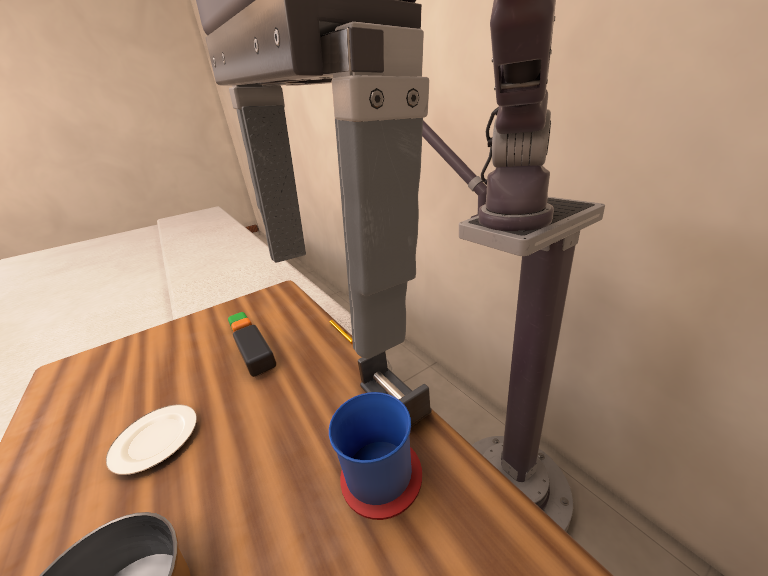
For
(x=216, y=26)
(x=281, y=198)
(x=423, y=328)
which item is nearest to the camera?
(x=216, y=26)

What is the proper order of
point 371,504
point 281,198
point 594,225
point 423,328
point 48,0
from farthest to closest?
point 48,0 → point 423,328 → point 594,225 → point 371,504 → point 281,198

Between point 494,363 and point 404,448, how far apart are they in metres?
1.087

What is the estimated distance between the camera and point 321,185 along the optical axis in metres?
2.163

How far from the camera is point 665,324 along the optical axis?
0.777m

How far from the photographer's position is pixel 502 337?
4.096ft

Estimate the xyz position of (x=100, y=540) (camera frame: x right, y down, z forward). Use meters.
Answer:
(-0.287, 0.255, 0.327)

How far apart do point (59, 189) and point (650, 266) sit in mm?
4605

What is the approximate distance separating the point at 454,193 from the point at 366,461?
1.052m

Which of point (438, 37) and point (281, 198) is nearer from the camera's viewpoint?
point (281, 198)

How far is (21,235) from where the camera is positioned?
123.38 inches

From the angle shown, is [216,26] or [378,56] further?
[216,26]

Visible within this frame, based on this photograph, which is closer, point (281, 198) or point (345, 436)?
point (281, 198)

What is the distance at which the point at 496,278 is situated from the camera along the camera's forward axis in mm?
1169

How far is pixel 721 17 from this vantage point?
1.802 feet

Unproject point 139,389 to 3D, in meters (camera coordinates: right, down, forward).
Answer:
(-0.458, 0.190, 0.605)

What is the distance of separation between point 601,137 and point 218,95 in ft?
13.585

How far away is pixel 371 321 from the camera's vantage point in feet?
0.445

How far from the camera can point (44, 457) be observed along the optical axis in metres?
0.492

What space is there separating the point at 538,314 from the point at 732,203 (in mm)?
400

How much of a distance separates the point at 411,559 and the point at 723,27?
93.4 centimetres

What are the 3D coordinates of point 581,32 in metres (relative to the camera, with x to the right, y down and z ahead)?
(0.437, -0.565, 0.715)

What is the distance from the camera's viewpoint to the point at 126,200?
3487 millimetres
